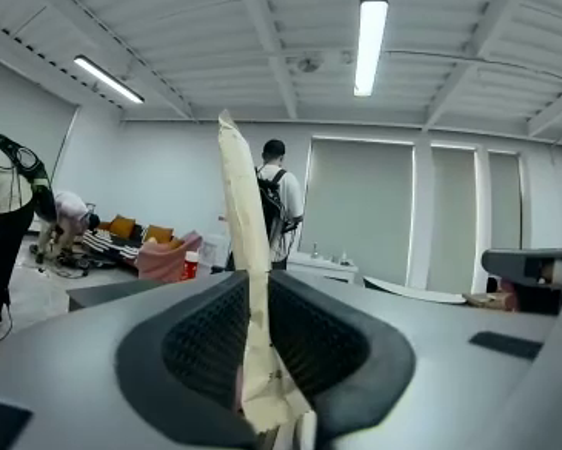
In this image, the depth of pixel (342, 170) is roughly 339 cm.
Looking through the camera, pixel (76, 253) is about 266 cm away.
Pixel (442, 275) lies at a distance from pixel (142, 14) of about 478 cm.
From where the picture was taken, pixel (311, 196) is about 347 cm away.
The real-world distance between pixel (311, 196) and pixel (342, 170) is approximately 61 cm.
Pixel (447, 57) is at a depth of 144 cm.
